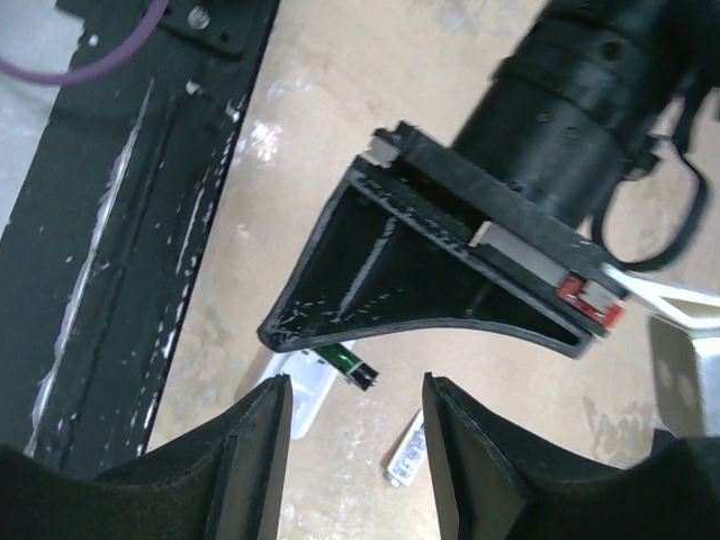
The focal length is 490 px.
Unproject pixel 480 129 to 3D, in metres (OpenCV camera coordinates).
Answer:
(0.041, -0.048, 0.166)

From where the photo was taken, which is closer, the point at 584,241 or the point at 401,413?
the point at 584,241

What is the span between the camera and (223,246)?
34.5cm

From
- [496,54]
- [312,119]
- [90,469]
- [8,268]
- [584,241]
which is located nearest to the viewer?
[90,469]

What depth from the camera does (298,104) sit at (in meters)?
0.376

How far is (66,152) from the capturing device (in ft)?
1.005

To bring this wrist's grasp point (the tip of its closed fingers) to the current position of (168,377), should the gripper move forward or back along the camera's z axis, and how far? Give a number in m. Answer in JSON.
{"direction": "forward", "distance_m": 0.176}

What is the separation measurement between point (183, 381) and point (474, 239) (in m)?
0.243

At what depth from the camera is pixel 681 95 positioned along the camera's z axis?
0.161 m

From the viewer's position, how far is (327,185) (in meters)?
0.378

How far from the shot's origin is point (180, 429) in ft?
1.060

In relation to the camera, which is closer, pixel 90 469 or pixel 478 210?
pixel 90 469

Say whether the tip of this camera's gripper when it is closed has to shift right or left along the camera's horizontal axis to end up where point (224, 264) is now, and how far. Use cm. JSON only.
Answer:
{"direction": "left", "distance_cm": 9.5}

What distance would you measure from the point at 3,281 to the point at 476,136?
0.283 metres

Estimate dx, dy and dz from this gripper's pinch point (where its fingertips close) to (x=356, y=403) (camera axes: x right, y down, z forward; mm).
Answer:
(-3, 73, 222)

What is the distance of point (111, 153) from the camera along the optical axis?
317 millimetres

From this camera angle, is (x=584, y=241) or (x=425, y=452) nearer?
(x=584, y=241)

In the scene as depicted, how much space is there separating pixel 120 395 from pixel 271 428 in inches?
10.32

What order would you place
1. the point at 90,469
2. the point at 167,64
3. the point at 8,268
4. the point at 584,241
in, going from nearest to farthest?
the point at 90,469
the point at 584,241
the point at 8,268
the point at 167,64

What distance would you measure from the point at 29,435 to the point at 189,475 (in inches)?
11.73

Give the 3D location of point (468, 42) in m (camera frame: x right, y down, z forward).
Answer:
(0.098, -0.206, 0.441)

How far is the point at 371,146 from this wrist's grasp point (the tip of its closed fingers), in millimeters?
67

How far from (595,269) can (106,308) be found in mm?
285

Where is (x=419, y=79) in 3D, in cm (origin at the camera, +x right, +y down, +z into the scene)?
(5.0, -16.3, 41.8)

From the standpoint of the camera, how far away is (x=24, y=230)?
0.294 meters

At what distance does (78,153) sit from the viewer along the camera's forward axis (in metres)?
0.309

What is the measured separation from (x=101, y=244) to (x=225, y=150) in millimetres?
105
